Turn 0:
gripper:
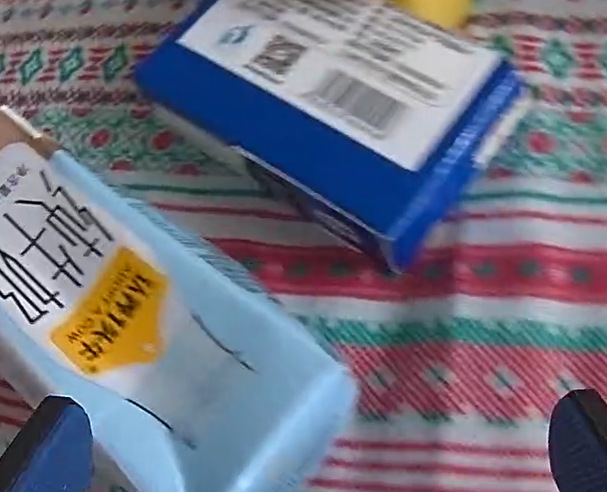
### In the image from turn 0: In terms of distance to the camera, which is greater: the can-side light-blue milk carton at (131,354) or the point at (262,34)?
The point at (262,34).

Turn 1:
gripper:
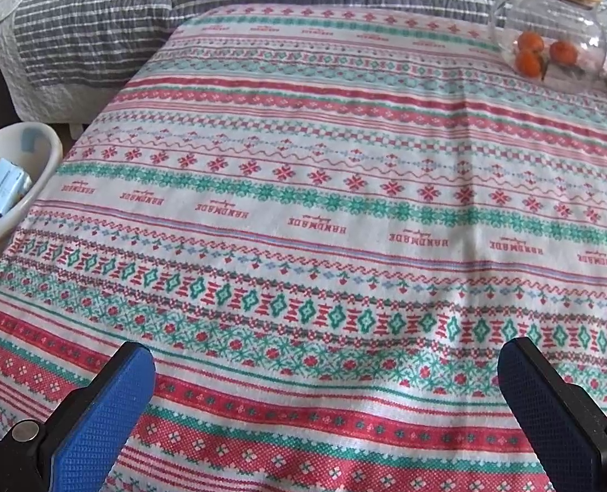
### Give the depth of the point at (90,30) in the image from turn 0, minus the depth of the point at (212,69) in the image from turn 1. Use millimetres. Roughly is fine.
-199 mm.

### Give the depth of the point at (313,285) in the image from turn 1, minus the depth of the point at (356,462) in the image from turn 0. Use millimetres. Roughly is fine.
107 mm.

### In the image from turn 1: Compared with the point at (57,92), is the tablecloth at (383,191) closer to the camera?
Yes.

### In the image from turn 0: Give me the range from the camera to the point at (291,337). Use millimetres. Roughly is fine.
Roughly 129 mm.

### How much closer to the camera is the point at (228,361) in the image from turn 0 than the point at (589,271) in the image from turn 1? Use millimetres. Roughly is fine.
111 mm.

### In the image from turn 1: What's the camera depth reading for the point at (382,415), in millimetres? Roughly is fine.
Roughly 197 mm.

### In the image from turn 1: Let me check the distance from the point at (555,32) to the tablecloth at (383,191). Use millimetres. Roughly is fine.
Roughly 301 mm.

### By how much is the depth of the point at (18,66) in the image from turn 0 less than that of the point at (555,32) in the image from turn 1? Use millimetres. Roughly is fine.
123 mm.

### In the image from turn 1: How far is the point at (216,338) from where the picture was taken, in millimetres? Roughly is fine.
Roughly 234 mm.

